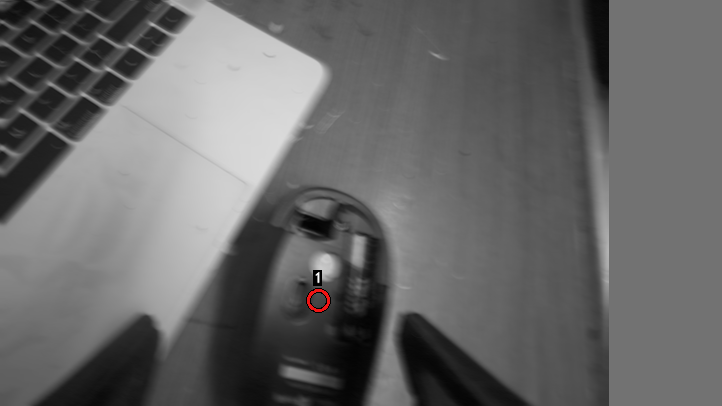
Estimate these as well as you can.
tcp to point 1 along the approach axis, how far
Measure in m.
0.007 metres
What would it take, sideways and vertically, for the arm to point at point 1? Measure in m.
0.017 metres to the right; 0.006 metres up
